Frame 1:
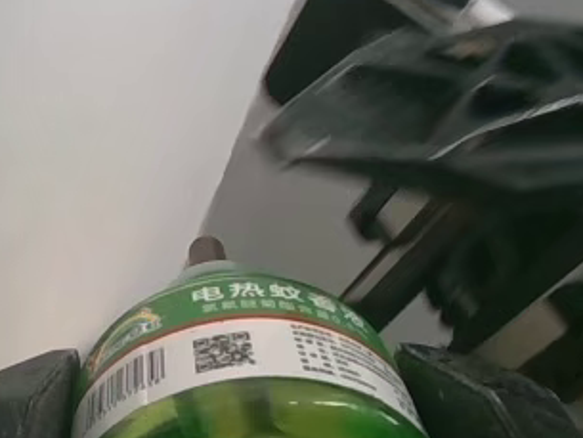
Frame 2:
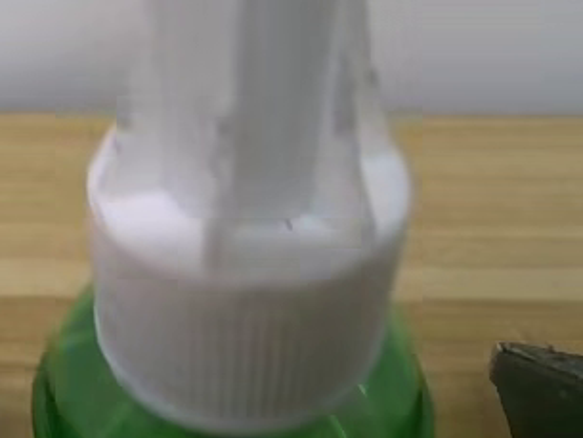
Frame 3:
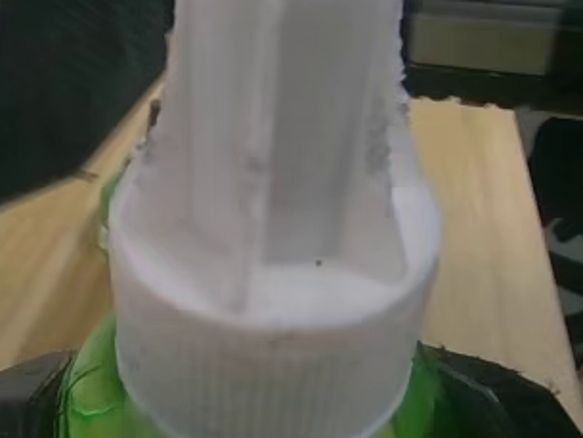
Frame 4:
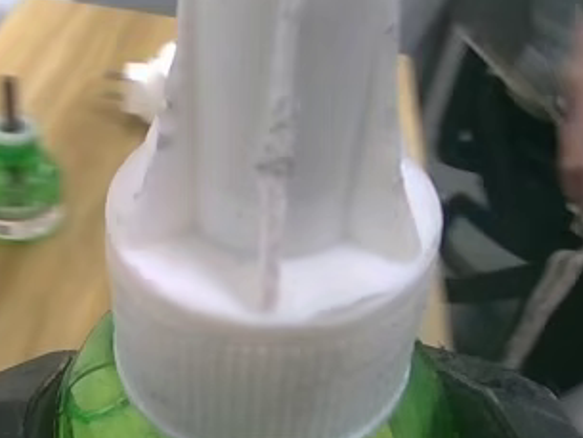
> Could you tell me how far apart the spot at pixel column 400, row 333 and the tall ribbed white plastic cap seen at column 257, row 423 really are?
Roughly 1.4 cm.
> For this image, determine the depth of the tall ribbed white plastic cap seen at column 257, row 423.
Roughly 6.1 cm.
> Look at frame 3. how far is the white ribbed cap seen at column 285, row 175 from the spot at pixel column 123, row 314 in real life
Roughly 1.9 cm.
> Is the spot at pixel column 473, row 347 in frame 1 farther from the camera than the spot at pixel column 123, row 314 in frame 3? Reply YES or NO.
YES.
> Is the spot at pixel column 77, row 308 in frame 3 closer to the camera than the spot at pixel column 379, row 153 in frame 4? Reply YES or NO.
NO.
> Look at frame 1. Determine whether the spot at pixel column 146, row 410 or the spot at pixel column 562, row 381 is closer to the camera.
The spot at pixel column 146, row 410.
